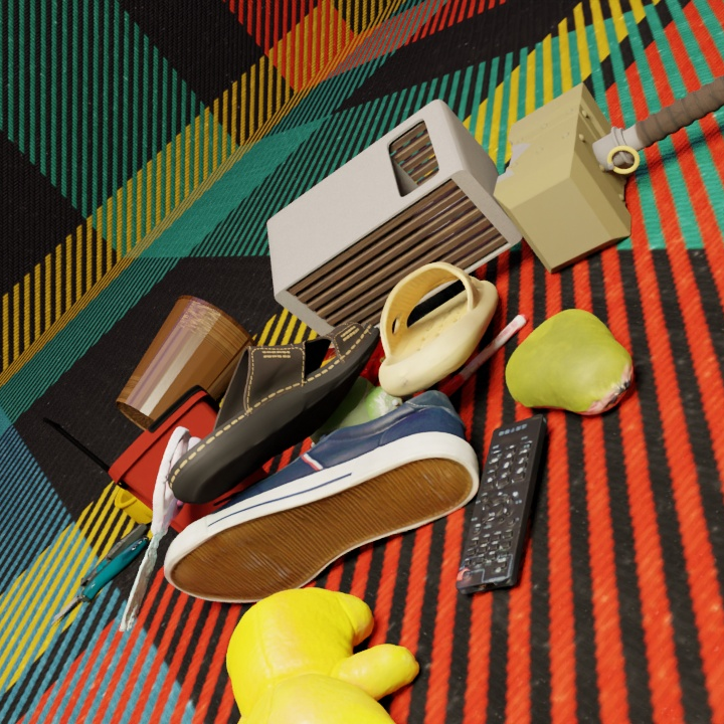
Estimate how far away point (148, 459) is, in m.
0.823
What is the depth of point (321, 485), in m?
0.712
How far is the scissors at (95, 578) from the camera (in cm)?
104.6
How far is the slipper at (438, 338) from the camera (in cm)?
84.0
